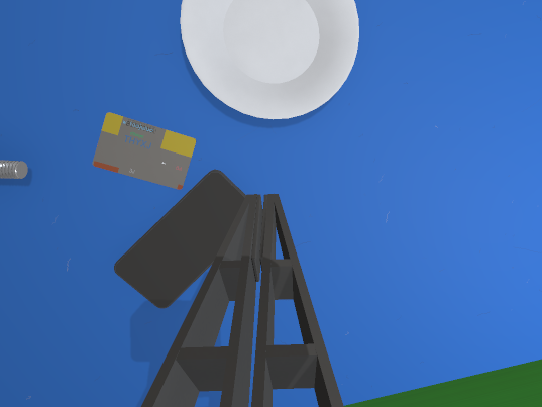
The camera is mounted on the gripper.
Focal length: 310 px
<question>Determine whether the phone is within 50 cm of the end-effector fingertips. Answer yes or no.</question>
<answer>Yes</answer>
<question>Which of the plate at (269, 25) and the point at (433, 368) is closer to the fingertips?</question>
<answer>The plate</answer>
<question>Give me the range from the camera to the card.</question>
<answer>Around 30.6 cm</answer>
